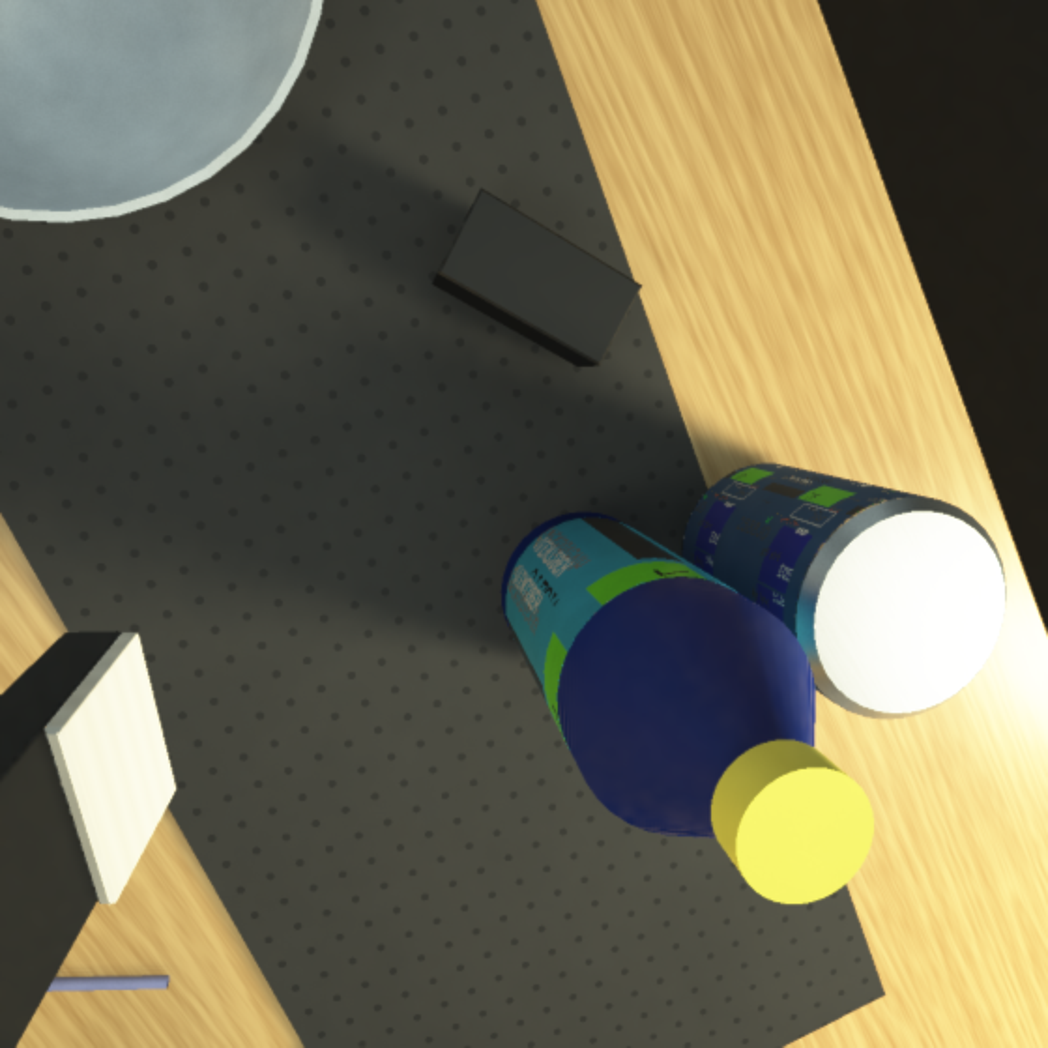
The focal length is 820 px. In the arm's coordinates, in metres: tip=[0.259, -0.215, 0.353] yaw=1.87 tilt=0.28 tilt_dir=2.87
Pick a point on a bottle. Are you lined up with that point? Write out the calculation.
Bottle: at (684, 704)
Where the gripper would land: (443, 459)
Error right in the image ≈ 0.044 m
Error up in the image ≈ -0.044 m
Image right, in the arm's axes = (cos(yaw), sin(yaw)) = (cos(1.87), sin(1.87)) = (-0.295, 0.956)
Image up, in the arm's axes = (-sin(yaw), cos(yaw)) = (-0.956, -0.295)
Move = error right × image right + error up × image up = 0.044 × (-0.295, 0.956) + (-0.044) × (-0.956, -0.295) = (0.029, 0.055) m
Target = tip + move = (0.259, -0.215) + (0.029, 0.055) = (0.288, -0.160) m
Length of the move = √(0.029² + 0.055²) = 0.062 m
Lined up (within 0.02 m)? 0.062 ≥ 0.02, so no
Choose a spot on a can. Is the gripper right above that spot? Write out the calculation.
Can: at (858, 581)
Where the gripper would land: (443, 459)
Error right in the image ≈ 0.119 m
Error up in the image ≈ -0.031 m
Image right, in the arm's axes = (cos(yaw), sin(yaw)) = (cos(1.87), sin(1.87)) = (-0.295, 0.956)
Image up, in the arm's axes = (-sin(yaw), cos(yaw)) = (-0.956, -0.295)
Move = error right × image right + error up × image up = 0.119 × (-0.295, 0.956) + (-0.031) × (-0.956, -0.295) = (-0.005, 0.123) m
Target = tip + move = (0.259, -0.215) + (-0.005, 0.123) = (0.254, -0.092) m
Length of the move = √((-0.005)² + 0.123²) = 0.123 m
Lined up (within 0.02 m)? 0.123 ≥ 0.02, so no
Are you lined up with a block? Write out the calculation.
Block: at (536, 281)
Where the gripper would land: (443, 459)
Error right in the image ≈ 0.033 m
Error up in the image ≈ 0.066 m
Image right, in the arm's axes = (cos(yaw), sin(yaw)) = (cos(1.87), sin(1.87)) = (-0.295, 0.956)
Image up, in the arm's axes = (-sin(yaw), cos(yaw)) = (-0.956, -0.295)
Move = error right × image right + error up × image up = 0.033 × (-0.295, 0.956) + 0.066 × (-0.956, -0.295) = (-0.073, 0.012) m
Target = tip + move = (0.259, -0.215) + (-0.073, 0.012) = (0.186, -0.203) m
Length of the move = √((-0.073)² + 0.012²) = 0.074 m
Lined up (within 0.02 m)? 0.074 ≥ 0.02, so no
